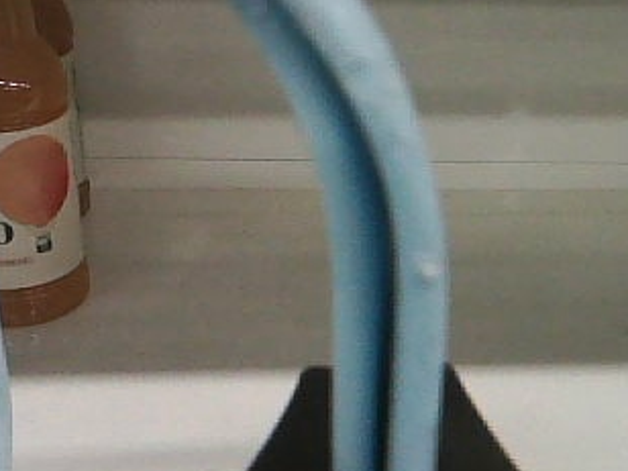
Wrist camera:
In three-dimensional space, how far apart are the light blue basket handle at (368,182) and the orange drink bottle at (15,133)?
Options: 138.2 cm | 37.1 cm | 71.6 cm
37.1 cm
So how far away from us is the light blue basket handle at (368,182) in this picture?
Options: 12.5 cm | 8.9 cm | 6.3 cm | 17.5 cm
8.9 cm
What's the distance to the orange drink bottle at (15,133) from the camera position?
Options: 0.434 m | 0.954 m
0.434 m
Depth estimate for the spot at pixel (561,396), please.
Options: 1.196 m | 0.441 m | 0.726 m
0.441 m
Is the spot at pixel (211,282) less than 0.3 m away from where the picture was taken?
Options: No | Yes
No
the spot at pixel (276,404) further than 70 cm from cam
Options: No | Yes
No
